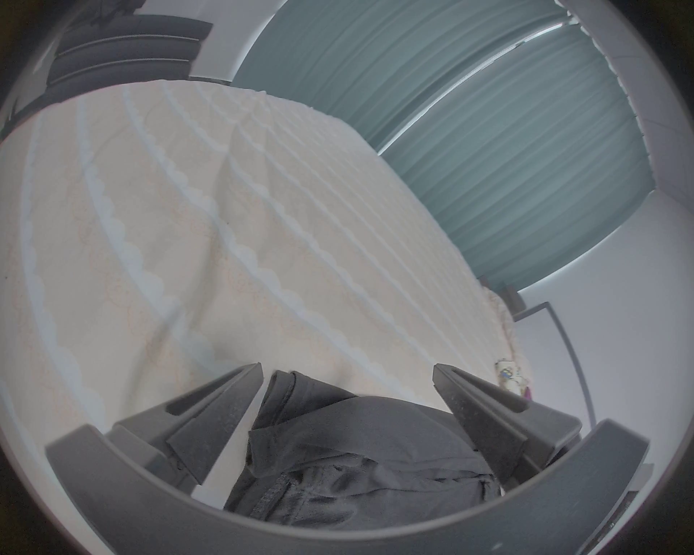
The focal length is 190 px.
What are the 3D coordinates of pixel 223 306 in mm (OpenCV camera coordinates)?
(-88, 22, 121)

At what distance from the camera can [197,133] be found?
16.9cm

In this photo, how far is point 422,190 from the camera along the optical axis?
4.189 feet

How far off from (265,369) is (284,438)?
0.159 ft

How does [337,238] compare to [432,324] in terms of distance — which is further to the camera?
[432,324]

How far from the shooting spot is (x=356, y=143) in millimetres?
727

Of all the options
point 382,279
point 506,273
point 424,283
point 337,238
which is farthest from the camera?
point 506,273

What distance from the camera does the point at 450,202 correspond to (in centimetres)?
125.8

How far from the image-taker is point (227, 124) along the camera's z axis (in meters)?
0.216

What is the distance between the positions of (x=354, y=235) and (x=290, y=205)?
11.0 centimetres

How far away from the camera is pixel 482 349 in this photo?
50.3 centimetres

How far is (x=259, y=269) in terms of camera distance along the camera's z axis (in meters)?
0.154

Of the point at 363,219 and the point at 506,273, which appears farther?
the point at 506,273

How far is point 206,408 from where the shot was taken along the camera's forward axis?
47mm

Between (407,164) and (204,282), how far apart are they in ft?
4.823

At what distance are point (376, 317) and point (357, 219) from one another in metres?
0.184

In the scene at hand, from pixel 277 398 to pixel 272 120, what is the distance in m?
0.489

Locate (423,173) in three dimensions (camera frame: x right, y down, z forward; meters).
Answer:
(0.564, -0.759, 1.202)

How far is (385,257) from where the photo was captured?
1.063ft

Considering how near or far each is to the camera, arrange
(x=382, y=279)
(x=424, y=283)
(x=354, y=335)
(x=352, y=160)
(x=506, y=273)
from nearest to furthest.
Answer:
(x=354, y=335), (x=382, y=279), (x=424, y=283), (x=352, y=160), (x=506, y=273)

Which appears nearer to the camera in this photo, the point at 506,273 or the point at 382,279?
the point at 382,279

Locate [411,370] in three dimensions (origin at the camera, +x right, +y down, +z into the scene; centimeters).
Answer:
(8.6, 12.3, 22.2)

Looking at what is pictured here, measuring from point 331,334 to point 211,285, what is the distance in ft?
0.366
